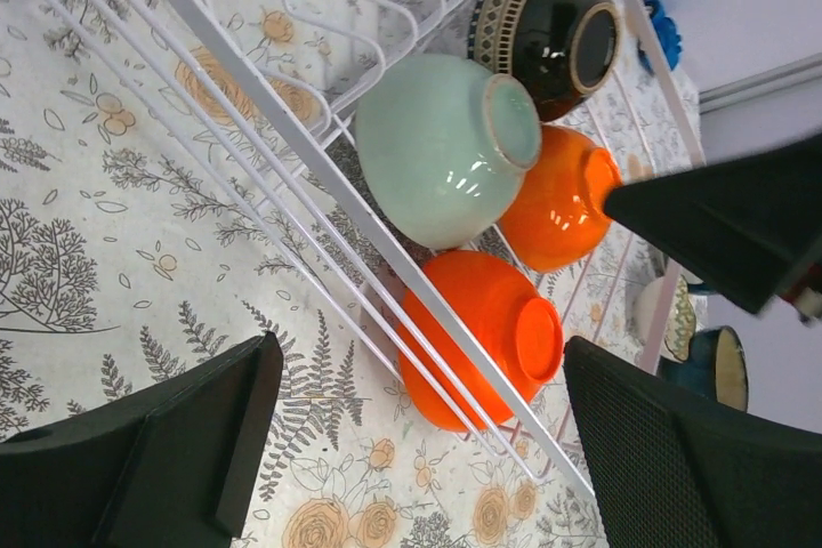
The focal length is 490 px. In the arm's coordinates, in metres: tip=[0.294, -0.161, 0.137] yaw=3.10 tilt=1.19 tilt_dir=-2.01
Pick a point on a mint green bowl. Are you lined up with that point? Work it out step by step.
Mint green bowl: at (449, 128)
Where the gripper would land if lowered vertically: (239, 345)
Offset right in the picture ≈ 0.066 m
Offset up in the picture ≈ 0.109 m
Picture right, in the arm's axes = (cos(yaw), sin(yaw)) = (cos(3.10), sin(3.10)) = (-0.999, 0.042)
Picture up, in the arm's axes = (-sin(yaw), cos(yaw)) = (-0.042, -0.999)
Move = offset right · picture right + offset up · picture up = 0.066 · (-0.999, 0.042) + 0.109 · (-0.042, -0.999) = (-0.071, -0.106) m
Goal = tip + move = (0.294, -0.161) + (-0.071, -0.106) = (0.223, -0.267) m
Distance to move = √((-0.071)² + (-0.106)²) = 0.128 m
Lined up (within 0.02 m)? 0.128 ≥ 0.02, so no
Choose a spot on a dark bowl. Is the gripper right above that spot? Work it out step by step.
Dark bowl: at (542, 40)
Where the gripper would land if lowered vertically: (239, 345)
Offset right in the picture ≈ 0.117 m
Offset up in the picture ≈ 0.170 m
Picture right, in the arm's axes = (cos(yaw), sin(yaw)) = (cos(3.10), sin(3.10)) = (-0.999, 0.042)
Picture up, in the arm's axes = (-sin(yaw), cos(yaw)) = (-0.042, -0.999)
Move = offset right · picture right + offset up · picture up = 0.117 · (-0.999, 0.042) + 0.170 · (-0.042, -0.999) = (-0.124, -0.165) m
Goal = tip + move = (0.294, -0.161) + (-0.124, -0.165) = (0.170, -0.326) m
Distance to move = √((-0.124)² + (-0.165)²) = 0.206 m
Lined up (within 0.02 m)? 0.206 ≥ 0.02, so no
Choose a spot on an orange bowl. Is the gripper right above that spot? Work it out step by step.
Orange bowl: at (556, 223)
Where the gripper would land if lowered vertically: (239, 345)
Offset right in the picture ≈ 0.177 m
Offset up in the picture ≈ 0.082 m
Picture right, in the arm's axes = (cos(yaw), sin(yaw)) = (cos(3.10), sin(3.10)) = (-0.999, 0.042)
Picture up, in the arm's axes = (-sin(yaw), cos(yaw)) = (-0.042, -0.999)
Move = offset right · picture right + offset up · picture up = 0.177 · (-0.999, 0.042) + 0.082 · (-0.042, -0.999) = (-0.180, -0.074) m
Goal = tip + move = (0.294, -0.161) + (-0.180, -0.074) = (0.114, -0.235) m
Distance to move = √((-0.180)² + (-0.074)²) = 0.195 m
Lined up (within 0.02 m)? 0.195 ≥ 0.02, so no
